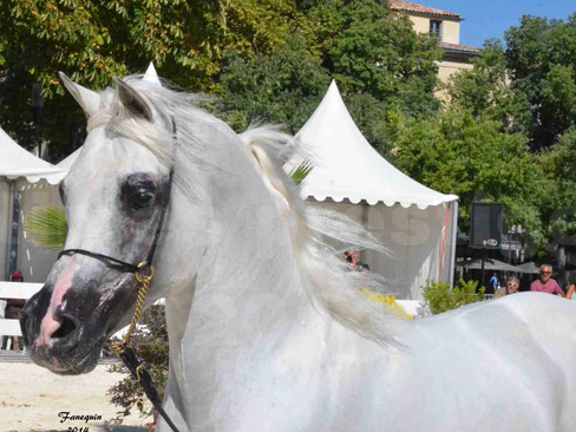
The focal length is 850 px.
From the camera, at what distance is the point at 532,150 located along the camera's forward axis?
49513 millimetres

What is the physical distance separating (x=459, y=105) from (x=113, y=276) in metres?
40.5

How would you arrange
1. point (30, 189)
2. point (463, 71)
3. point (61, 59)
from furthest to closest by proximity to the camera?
1. point (463, 71)
2. point (61, 59)
3. point (30, 189)

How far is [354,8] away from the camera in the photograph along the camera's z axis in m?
37.9

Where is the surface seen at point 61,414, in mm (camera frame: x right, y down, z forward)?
(-2169, 1909, 8231)

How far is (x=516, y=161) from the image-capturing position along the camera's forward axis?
33581 millimetres

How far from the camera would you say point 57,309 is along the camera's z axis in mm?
2060

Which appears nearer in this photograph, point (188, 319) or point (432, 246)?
point (188, 319)

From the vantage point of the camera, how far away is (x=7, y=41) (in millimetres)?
18574

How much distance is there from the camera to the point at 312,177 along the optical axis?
45.4 feet

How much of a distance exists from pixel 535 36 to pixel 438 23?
669 inches

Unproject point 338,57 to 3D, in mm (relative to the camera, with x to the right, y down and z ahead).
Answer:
(2089, -6608, 35466)

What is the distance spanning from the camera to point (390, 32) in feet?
124

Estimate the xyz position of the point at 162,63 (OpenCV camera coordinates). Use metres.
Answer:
(-2.74, -3.34, 18.67)

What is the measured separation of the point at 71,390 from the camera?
32.8 ft

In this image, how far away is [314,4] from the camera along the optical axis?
37.3 m

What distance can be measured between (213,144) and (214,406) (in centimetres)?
71

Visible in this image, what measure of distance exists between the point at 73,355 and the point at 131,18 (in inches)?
680

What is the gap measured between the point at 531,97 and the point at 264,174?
48060 mm

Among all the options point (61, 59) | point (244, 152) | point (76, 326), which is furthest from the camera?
point (61, 59)

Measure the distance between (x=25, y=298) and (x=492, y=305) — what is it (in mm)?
9903

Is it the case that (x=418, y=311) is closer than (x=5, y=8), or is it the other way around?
(x=418, y=311)

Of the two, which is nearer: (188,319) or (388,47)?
(188,319)
